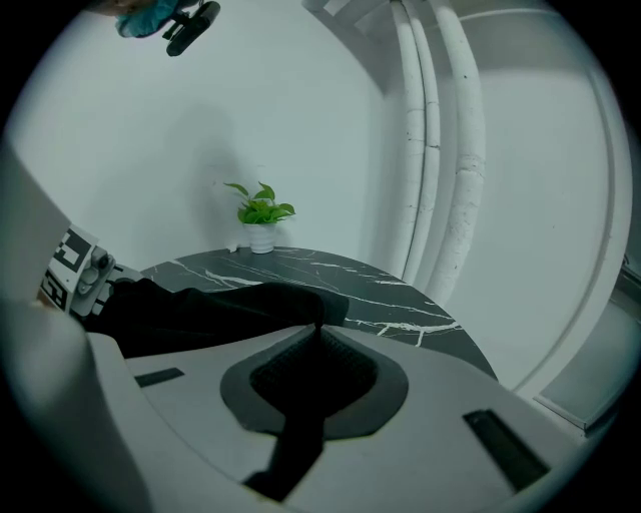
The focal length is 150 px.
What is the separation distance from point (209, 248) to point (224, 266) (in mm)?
174

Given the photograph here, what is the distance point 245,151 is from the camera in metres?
0.425

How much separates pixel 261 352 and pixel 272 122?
2.118 feet

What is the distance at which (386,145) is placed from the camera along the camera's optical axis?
0.659 m

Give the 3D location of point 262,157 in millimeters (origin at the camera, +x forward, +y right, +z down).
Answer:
(460, -200, -338)

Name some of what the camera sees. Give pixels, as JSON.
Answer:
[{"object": "bag", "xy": [201, 312]}]

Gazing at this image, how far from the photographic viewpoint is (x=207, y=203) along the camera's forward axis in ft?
1.387

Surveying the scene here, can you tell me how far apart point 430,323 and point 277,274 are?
0.322 metres

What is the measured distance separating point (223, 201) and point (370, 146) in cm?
71.3

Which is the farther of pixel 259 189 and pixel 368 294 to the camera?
pixel 259 189

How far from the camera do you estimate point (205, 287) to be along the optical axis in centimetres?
27.4

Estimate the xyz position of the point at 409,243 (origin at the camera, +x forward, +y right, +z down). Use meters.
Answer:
(0.486, 0.312, -0.036)

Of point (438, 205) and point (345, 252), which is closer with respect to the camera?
point (438, 205)

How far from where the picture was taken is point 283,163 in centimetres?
50.2

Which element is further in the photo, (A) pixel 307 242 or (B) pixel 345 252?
(B) pixel 345 252

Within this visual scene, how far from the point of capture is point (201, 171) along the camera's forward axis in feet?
1.244

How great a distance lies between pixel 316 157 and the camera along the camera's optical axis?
55.1 centimetres

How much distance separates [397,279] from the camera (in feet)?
1.120
